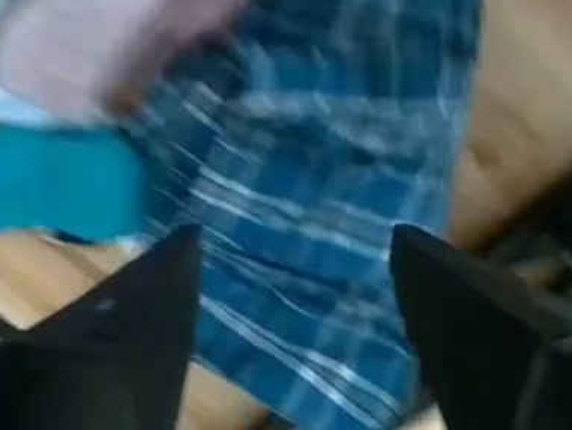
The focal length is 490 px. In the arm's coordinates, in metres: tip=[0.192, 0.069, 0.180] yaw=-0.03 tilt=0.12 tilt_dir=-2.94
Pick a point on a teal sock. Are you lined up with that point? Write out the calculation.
Teal sock: pixel (41, 182)
Where the gripper would land: (314, 103)
Gap right in the picture ≈ -0.179 m
Gap up in the picture ≈ -0.078 m
Picture right, in the arm's axes = (cos(yaw), sin(yaw)) = (cos(-0.03), sin(-0.03)) = (1.000, -0.030)
Picture up, in the arm's axes = (-sin(yaw), cos(yaw)) = (0.030, 1.000)
Move = gap right × picture right + gap up × picture up = -0.179 × (1.000, -0.030) + (-0.078) × (0.030, 1.000) = (-0.181, -0.073) m
Goal = tip + move = (0.192, 0.069) + (-0.181, -0.073) = (0.011, -0.004) m
Distance to move = √((-0.181)² + (-0.073)²) = 0.195 m
Lined up (within 0.02 m)? 0.195 ≥ 0.02, so no
